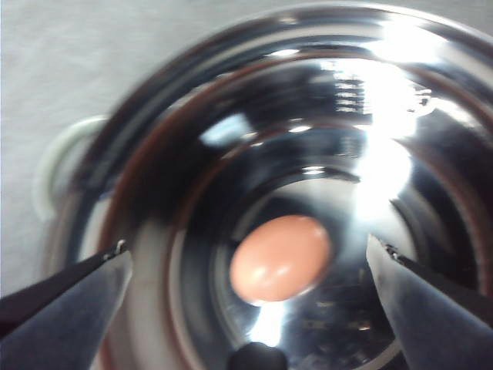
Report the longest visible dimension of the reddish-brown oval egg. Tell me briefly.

Measured along its longest side, the reddish-brown oval egg is about 62 mm.

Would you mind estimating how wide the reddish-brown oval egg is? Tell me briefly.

The reddish-brown oval egg is roughly 42 mm across.

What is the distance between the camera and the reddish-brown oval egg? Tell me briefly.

The distance from the camera to the reddish-brown oval egg is 185 mm.

